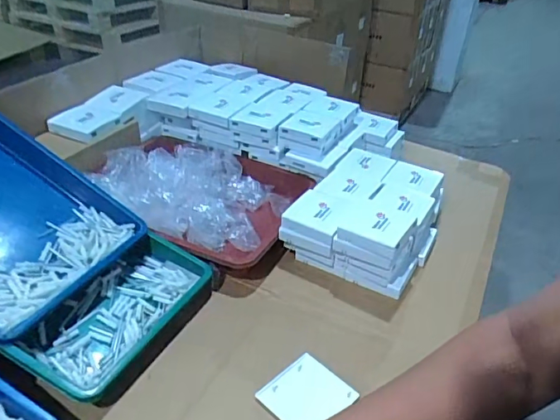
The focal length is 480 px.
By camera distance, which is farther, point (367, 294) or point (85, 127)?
point (85, 127)

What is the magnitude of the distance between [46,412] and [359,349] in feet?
1.172

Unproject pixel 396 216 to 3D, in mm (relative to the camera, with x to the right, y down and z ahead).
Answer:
(172, 10, 694)

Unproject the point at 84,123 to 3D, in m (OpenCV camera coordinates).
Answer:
(-0.318, -0.142, 0.809)

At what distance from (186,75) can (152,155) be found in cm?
24.8

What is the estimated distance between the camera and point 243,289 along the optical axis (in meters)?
0.695

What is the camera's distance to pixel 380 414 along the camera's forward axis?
39.8 centimetres

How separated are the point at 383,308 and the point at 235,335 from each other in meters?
0.212

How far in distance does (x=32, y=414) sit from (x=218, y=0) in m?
1.665

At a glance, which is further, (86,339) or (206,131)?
(206,131)

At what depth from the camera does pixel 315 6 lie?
1.704 m

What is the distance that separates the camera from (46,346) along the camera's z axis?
1.848 ft

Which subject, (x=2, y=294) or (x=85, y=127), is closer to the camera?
(x=2, y=294)

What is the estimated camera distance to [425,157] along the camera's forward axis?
3.350 feet

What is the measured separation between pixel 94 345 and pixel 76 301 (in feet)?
0.221

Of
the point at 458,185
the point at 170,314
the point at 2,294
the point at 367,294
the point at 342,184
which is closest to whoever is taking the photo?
the point at 2,294

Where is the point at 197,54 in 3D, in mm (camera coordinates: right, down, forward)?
(-192, -366, 1148)

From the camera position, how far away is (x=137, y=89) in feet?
2.997

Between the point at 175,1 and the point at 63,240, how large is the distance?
4.537 feet

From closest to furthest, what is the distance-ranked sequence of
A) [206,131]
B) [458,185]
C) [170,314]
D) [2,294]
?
[2,294]
[170,314]
[206,131]
[458,185]

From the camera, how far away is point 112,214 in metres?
0.691

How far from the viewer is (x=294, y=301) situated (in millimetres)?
666

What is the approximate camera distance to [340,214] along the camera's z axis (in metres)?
0.687
